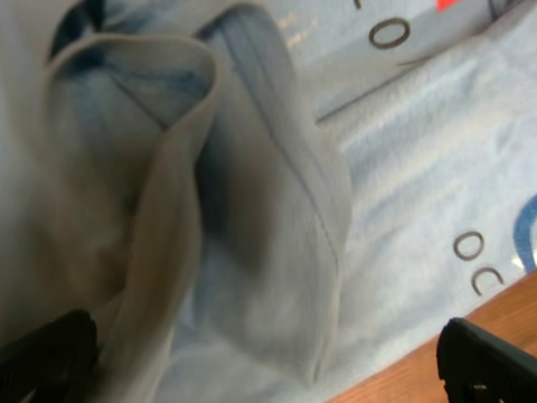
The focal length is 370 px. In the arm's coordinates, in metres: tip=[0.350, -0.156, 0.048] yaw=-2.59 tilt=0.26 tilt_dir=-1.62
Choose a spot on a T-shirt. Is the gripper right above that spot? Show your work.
T-shirt: pixel (247, 224)
Where the gripper would land: (256, 293)
Error right in the image ≈ -0.002 m
Error up in the image ≈ 0.021 m
Image right, in the arm's axes = (cos(yaw), sin(yaw)) = (cos(-2.59), sin(-2.59)) = (-0.852, -0.524)
Image up, in the arm's axes = (-sin(yaw), cos(yaw)) = (0.524, -0.852)
Move = error right · image right + error up · image up = -0.002 · (-0.852, -0.524) + 0.021 · (0.524, -0.852) = (0.013, -0.017) m
New position = tip + move = (0.350, -0.156) + (0.013, -0.017) = (0.363, -0.173) m
Distance to move = √(0.013² + (-0.017)²) = 0.021 m
Lined up (within 0.02 m)? 0.021 ≥ 0.02, so no
